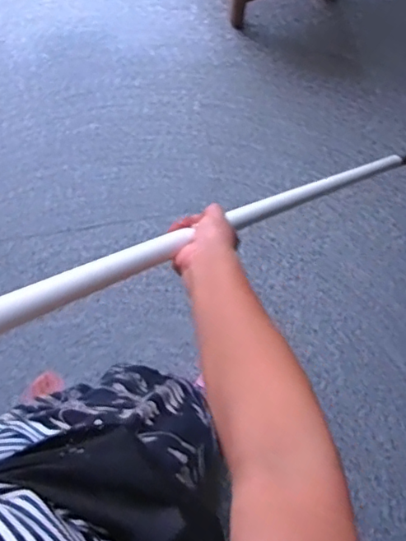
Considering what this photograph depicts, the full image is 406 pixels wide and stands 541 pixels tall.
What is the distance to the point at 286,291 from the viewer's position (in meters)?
1.218

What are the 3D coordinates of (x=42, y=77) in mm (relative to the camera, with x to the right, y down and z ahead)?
(-398, -481, 1223)

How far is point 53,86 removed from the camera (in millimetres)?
1219

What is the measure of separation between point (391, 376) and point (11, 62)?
3.783 feet

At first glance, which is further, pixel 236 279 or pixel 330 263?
pixel 330 263

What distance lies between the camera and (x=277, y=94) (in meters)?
1.215

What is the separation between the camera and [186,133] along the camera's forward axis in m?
1.219

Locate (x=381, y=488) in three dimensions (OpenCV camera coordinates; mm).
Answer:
(371, 435, 1208)

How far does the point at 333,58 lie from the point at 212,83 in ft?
0.996

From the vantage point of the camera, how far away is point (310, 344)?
1.208m

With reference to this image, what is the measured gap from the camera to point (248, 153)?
1.206 meters

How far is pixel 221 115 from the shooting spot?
121.9 cm

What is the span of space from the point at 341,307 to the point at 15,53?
0.994m

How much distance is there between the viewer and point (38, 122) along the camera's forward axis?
1216 millimetres

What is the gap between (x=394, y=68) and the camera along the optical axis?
3.903ft

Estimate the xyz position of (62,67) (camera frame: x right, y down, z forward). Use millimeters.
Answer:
(-349, -505, 1219)

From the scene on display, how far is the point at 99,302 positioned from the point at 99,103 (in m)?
0.472

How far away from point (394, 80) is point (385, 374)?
0.674m

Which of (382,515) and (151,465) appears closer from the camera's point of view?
(151,465)

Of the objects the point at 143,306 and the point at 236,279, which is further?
the point at 143,306

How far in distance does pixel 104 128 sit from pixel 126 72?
15.0cm
